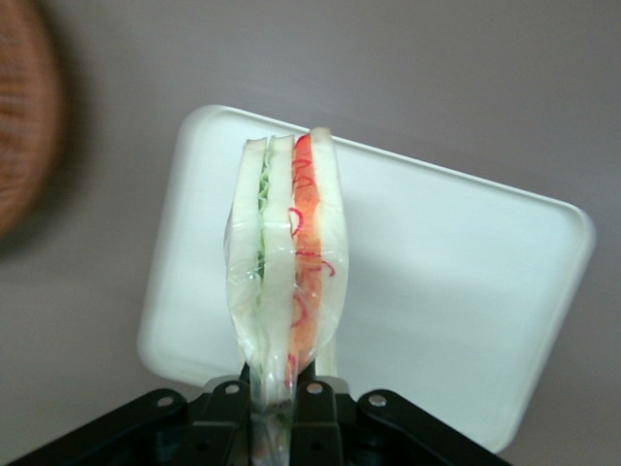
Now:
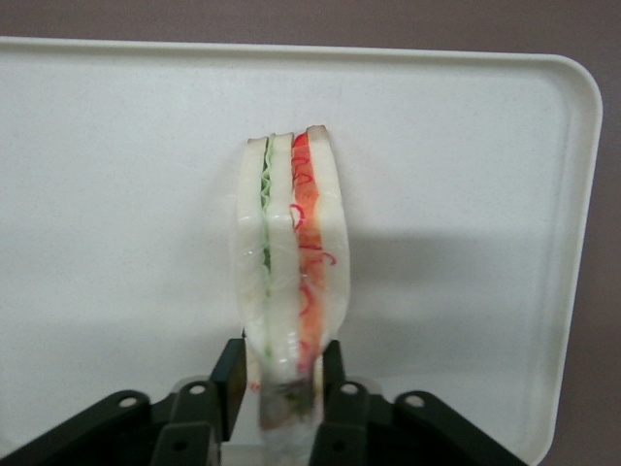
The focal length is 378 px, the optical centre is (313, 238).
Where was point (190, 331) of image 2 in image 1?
hidden
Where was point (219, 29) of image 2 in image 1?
[381, 137]
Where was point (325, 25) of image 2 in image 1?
[443, 151]
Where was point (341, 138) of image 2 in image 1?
[433, 218]
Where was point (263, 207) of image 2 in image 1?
moved
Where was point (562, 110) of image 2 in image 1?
[571, 236]
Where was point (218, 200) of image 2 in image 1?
[349, 235]
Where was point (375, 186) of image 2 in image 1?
[445, 252]
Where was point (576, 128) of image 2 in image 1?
[577, 249]
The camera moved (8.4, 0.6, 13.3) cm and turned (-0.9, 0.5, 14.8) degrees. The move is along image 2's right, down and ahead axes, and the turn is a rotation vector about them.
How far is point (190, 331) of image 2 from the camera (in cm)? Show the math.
In image 1: hidden, so can't triangulate
Depth by eye ≈ 23.4 cm
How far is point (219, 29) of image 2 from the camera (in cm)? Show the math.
In image 1: (381, 137)
Lens distortion: small
Corrected for the turn = (381, 137) rotated by (0.9, -0.5, -14.8) degrees = (349, 117)
Shift in x = 349 − 219 = 130 px
Pixels from centre = 349 − 313 = 36 px
Depth = (focal length × move right − pixels from centre × move ahead) / shift = (378 × 8.4 − 36 × 13.3) / 130 = (3175.2 − 478.8) / 130 = 2696.4 / 130 = 20.7 cm
